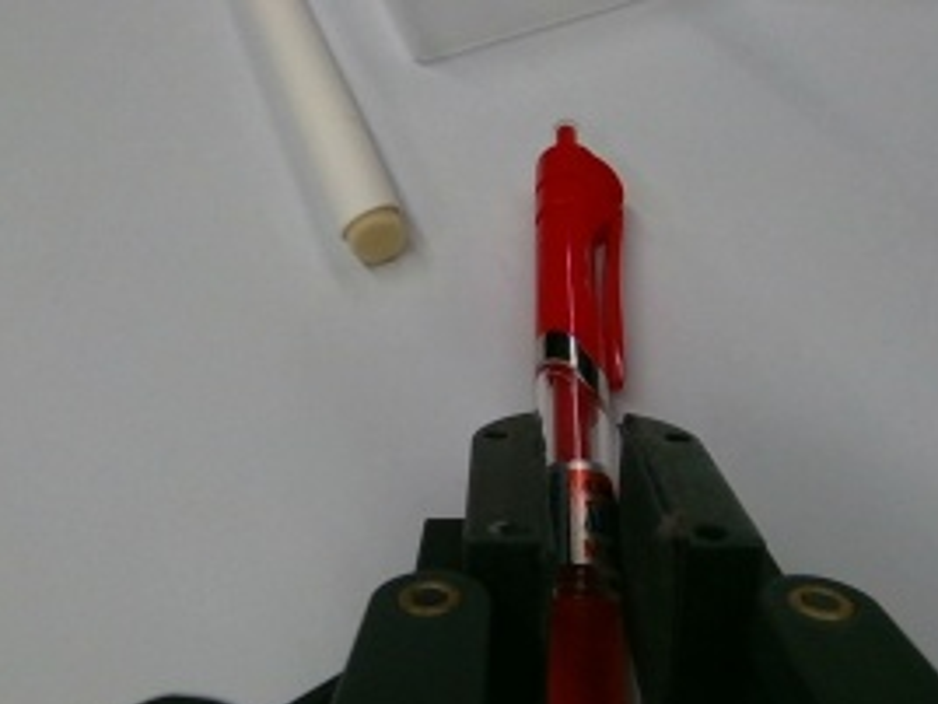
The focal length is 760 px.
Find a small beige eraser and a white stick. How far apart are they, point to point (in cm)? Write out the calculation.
Small beige eraser: at (376, 229), depth: about 13.9 cm
White stick: at (327, 113), depth: about 15.5 cm
Gap across the image: about 3.1 cm
Depth gap = 15.5 - 13.9 = 1.6 cm
Total distance = sqrt(gap across the image^2 + depth gap^2) = sqrt(3.1^2 + 1.6^2) = 3.5 cm
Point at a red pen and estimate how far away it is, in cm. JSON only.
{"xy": [579, 187], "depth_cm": 12.5}
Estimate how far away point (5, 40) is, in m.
0.191
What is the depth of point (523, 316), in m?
0.135
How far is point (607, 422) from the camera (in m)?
0.100
